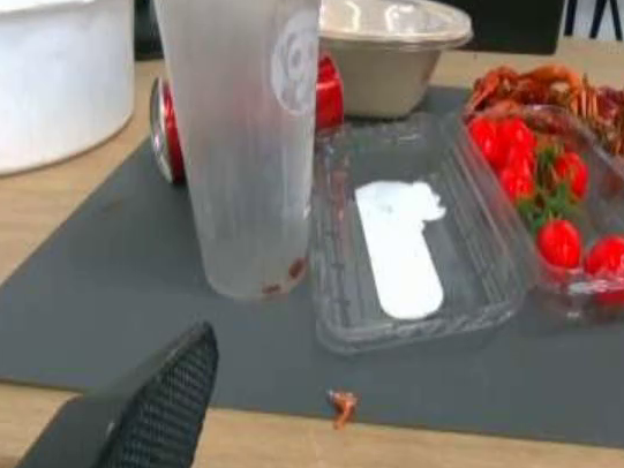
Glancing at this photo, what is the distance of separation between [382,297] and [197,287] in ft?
0.325

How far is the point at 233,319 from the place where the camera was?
0.292m

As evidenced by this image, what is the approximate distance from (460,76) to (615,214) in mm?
289

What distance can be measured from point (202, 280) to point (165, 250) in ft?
0.116

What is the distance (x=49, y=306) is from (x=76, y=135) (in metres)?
0.155

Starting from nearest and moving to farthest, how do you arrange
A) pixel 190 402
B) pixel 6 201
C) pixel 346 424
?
pixel 190 402, pixel 346 424, pixel 6 201

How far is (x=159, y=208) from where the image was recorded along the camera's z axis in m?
0.378

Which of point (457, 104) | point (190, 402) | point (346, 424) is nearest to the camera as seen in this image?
point (190, 402)

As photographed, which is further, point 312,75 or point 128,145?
point 128,145

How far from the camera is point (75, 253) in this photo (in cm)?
34.0

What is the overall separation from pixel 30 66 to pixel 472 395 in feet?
1.050

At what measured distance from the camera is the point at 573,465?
21.0 cm

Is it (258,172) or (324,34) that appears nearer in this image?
(258,172)

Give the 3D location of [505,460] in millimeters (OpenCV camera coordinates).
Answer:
(78, 69, 215)

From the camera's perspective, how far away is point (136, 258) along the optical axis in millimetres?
335

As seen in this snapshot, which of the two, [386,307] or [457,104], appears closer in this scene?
[386,307]

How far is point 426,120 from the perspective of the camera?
438 millimetres

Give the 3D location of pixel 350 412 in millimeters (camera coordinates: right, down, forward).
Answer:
(17, 57, 238)

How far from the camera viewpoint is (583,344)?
0.859ft

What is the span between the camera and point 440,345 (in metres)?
0.268

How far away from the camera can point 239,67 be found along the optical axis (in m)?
0.255

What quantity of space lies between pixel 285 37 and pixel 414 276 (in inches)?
4.69

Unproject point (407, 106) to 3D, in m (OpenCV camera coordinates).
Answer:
(0.084, -0.083, 0.487)
